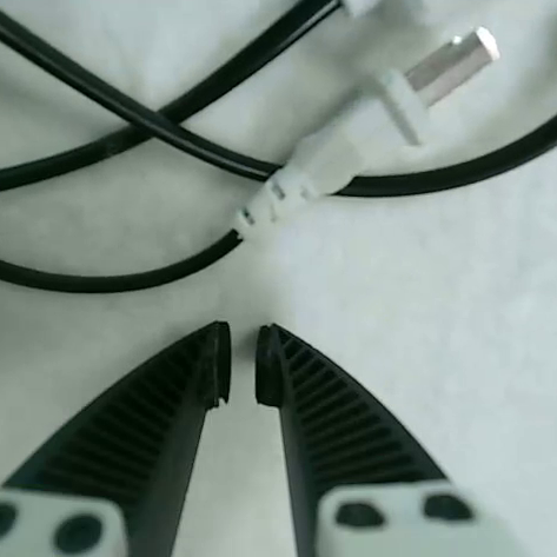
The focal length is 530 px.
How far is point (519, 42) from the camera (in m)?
0.103
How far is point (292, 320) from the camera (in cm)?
12.0
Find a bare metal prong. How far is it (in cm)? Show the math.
Position in the image: (451, 57)
Edges: (416, 90), (492, 36)
Apparent size = sqrt((492 - 416)^2 + (90 - 36)^2) = 93 px
Actual size: about 1.5 cm
Depth = focal length * actual size / apparent size = 530 * 1.5 / 93 = 8.5 cm
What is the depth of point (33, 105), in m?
0.104
